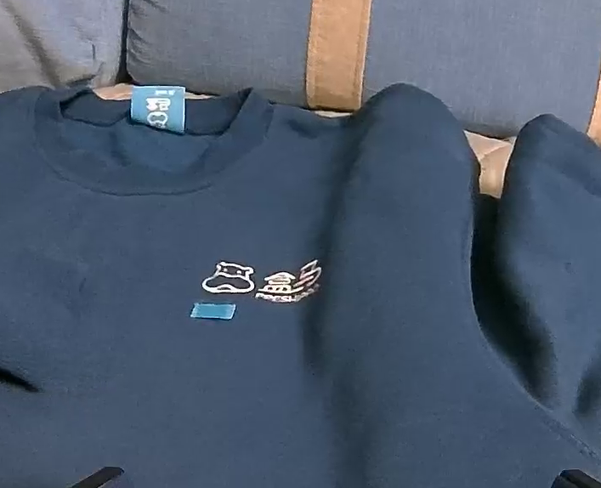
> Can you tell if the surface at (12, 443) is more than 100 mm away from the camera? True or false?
True
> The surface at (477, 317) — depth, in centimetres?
27.3
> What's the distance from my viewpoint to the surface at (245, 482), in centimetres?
20.0
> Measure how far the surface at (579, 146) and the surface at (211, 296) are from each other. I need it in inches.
8.1
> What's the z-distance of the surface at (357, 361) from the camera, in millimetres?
241
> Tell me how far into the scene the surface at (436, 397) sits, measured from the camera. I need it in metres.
0.218
